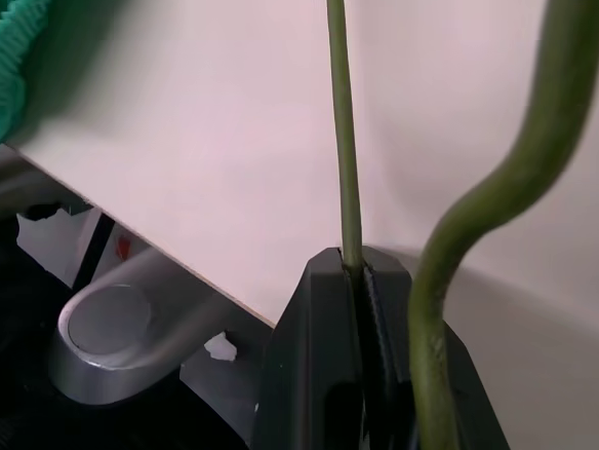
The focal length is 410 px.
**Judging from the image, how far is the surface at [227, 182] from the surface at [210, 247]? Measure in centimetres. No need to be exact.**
2 centimetres

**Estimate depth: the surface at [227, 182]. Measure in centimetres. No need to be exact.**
13 centimetres

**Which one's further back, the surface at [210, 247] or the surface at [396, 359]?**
the surface at [210, 247]

